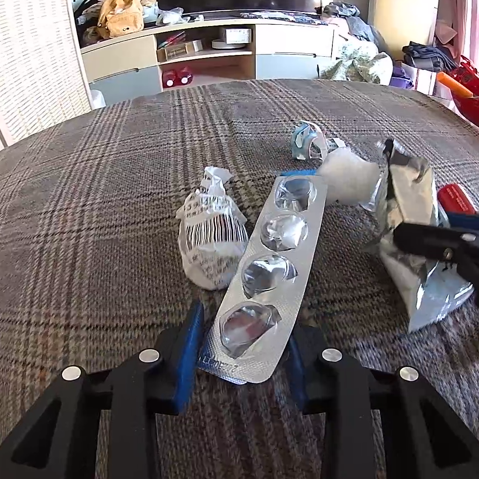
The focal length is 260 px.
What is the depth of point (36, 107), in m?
0.468
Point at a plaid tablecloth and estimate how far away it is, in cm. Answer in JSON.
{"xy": [79, 204], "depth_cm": 18.2}
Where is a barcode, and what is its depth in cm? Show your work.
Location: (211, 234)
Edges: (186, 236), (242, 225)
Apparent size = √((242 − 186)² + (236 − 225)²) = 57 px
Physical size ≈ 3.0 cm
Distance from the camera = focal length × physical size ÷ apparent size = 260 × 3.0 ÷ 57 = 13.7 cm
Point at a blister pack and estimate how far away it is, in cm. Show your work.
Location: (271, 276)
Edges: (239, 263), (304, 291)
Apparent size = √((304 − 239)² + (291 − 263)²) = 71 px
Physical size ≈ 3.0 cm
Distance from the camera = focal length × physical size ÷ apparent size = 260 × 3.0 ÷ 71 = 11.0 cm
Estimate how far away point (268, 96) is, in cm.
31.0
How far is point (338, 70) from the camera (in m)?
1.176
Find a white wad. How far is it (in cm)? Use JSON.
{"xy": [347, 174], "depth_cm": 14.4}
